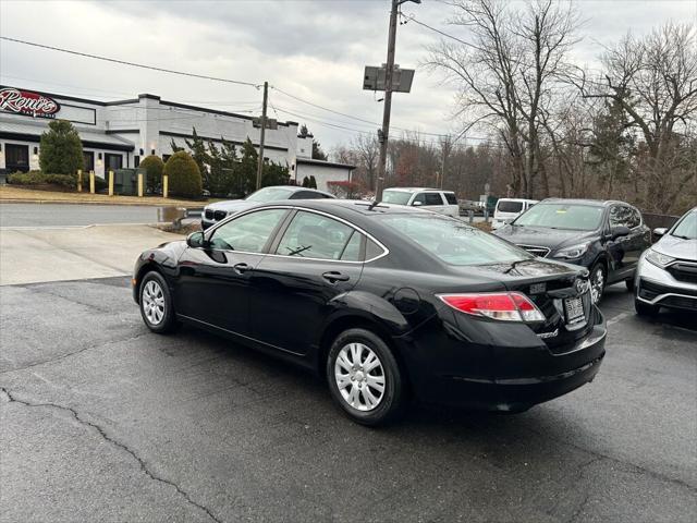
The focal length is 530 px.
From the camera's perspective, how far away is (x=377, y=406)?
3.43 metres

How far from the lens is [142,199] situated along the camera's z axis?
92.7 ft

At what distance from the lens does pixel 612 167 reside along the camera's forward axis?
84.8 ft

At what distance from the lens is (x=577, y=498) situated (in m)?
2.82

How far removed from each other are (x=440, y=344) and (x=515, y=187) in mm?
28892

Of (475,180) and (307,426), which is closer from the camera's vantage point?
(307,426)

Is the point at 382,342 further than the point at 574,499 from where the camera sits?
Yes

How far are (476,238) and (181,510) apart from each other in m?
2.88

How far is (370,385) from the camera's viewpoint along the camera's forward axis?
3467mm

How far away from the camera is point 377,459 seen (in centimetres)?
313

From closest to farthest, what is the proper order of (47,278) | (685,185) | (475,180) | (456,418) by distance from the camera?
(456,418) < (47,278) < (685,185) < (475,180)

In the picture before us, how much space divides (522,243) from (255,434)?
5380 mm

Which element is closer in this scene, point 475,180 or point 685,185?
point 685,185

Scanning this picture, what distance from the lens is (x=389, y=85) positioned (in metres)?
15.9

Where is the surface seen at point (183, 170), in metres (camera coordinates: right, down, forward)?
(-9.60, -5.29, 30.69)

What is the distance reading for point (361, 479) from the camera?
9.53 ft

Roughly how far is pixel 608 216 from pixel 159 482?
794 cm

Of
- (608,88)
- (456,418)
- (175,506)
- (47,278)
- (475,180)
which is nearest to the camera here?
(175,506)

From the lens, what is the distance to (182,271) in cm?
488

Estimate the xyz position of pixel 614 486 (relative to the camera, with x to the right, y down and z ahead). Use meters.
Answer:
(1.49, 1.26, 2.96)

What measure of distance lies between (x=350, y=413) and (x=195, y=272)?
6.67 feet

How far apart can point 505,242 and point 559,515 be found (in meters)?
2.32

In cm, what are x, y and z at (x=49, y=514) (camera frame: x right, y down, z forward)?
(-141, 119, 248)
